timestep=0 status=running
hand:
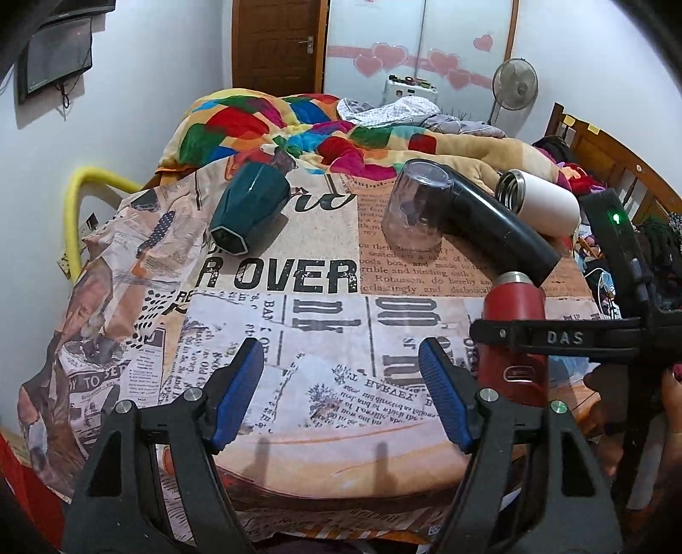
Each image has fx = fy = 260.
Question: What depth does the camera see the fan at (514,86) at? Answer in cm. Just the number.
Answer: 111.5

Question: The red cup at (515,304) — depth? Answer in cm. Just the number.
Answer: 17.7

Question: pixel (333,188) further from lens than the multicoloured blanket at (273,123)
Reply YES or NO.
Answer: NO.

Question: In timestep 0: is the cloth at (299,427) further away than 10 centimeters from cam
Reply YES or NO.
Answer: YES.

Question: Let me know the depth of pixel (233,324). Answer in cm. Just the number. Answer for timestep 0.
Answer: 21.5

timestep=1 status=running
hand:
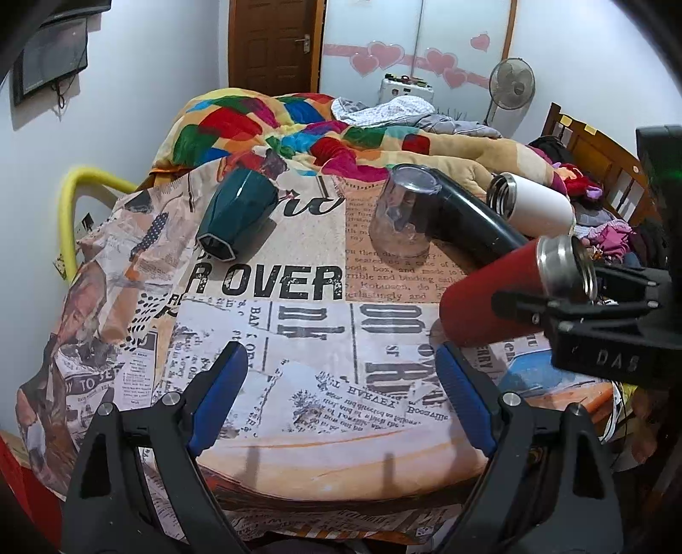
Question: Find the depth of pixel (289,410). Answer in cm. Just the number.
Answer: 17.7

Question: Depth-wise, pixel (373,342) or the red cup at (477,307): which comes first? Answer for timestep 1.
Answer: red cup at (477,307)

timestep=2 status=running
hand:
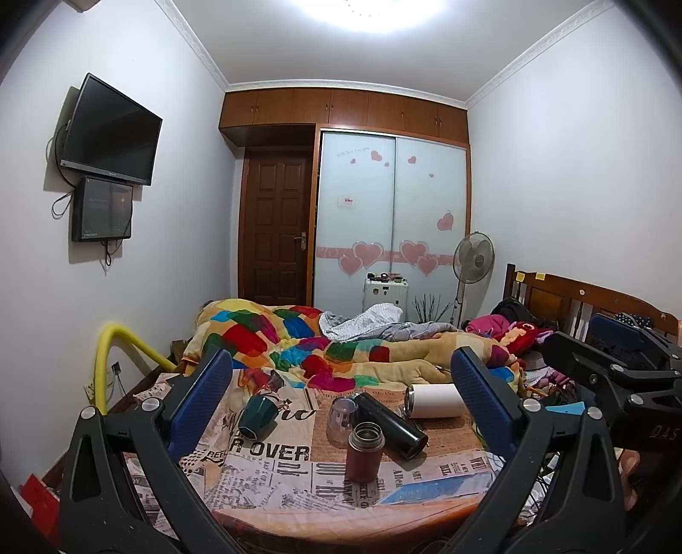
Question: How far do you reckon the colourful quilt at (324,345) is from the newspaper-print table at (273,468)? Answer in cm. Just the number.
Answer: 72.2

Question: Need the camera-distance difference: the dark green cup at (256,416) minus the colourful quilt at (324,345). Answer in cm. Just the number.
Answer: -63.4

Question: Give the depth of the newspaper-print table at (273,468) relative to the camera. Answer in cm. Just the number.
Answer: 38.2

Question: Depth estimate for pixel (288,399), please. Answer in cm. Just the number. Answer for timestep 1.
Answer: 18.3

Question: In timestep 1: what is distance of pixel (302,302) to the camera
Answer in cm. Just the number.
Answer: 24.2

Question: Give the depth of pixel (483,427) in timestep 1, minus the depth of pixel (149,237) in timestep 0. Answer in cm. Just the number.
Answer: -33.8

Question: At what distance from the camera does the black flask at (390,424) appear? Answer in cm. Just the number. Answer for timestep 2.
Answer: 45.9

